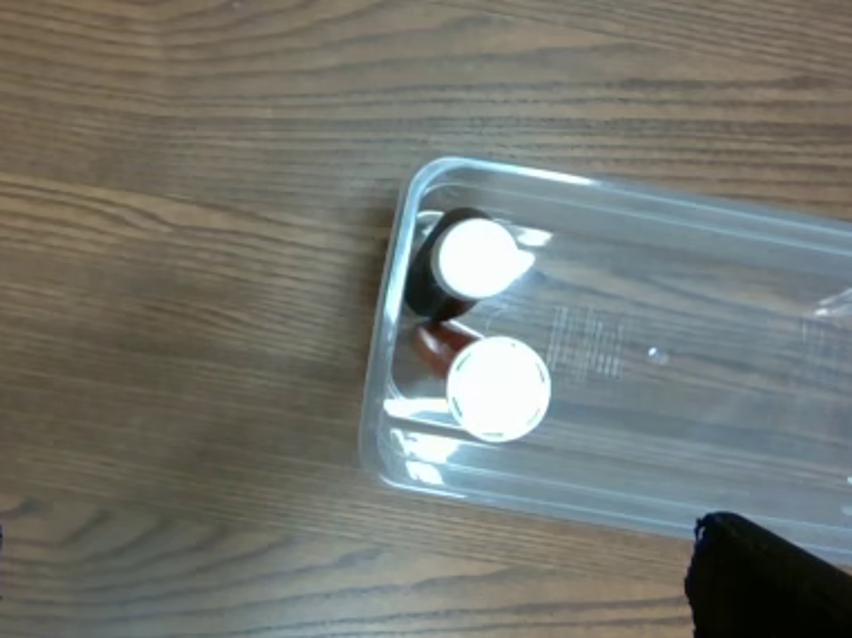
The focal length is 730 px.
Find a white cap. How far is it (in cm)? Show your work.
Position in the image: (500, 384)
Endpoints: (498, 337), (498, 440)
Size in pixels = 440 − 337 = 103 px
Actual size ≈ 3.4 cm
Depth = focal length × actual size ÷ size in pixels = 730 × 3.4 ÷ 103 = 24.1 cm
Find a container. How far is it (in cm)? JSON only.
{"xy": [797, 360], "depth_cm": 38.9}
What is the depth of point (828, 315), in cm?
39.0
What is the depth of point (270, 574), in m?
0.373
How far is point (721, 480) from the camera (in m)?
0.387
